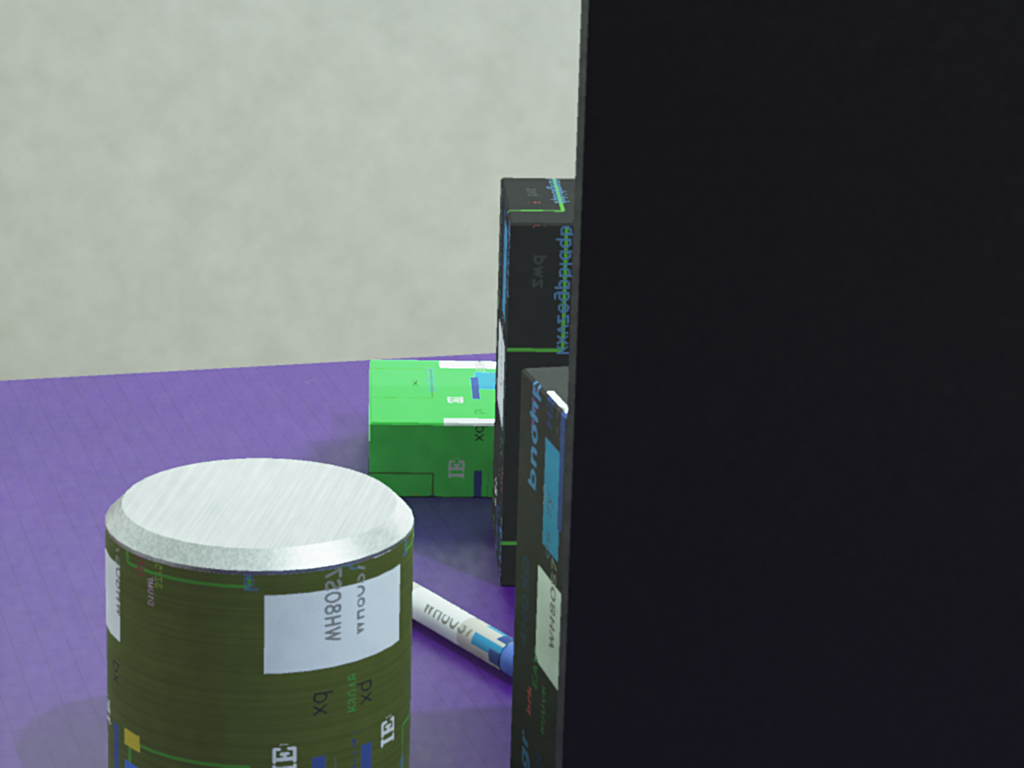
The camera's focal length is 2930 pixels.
If you stretched a string from the point at (727, 407) straight to the point at (137, 762), how long would it be in millimeters? Answer in a sentence.
Answer:
My estimate is 263 mm.
Which has more distance from the camera: the box at (432, 427) or the point at (1019, 723)? Tell me briefly.
Answer:
The box at (432, 427), I'd say.
What's the camera's distance to the point at (722, 283) in millimeters? Tell me briefly.
Answer:
Approximately 474 mm.
